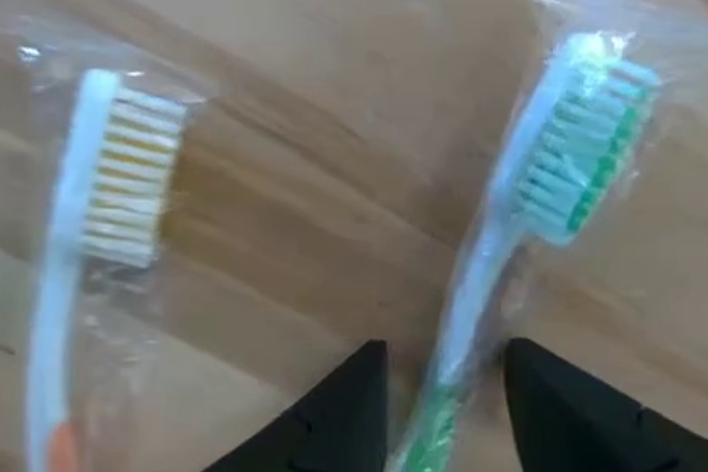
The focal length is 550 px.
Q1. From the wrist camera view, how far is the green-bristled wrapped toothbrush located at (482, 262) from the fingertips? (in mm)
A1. 21 mm

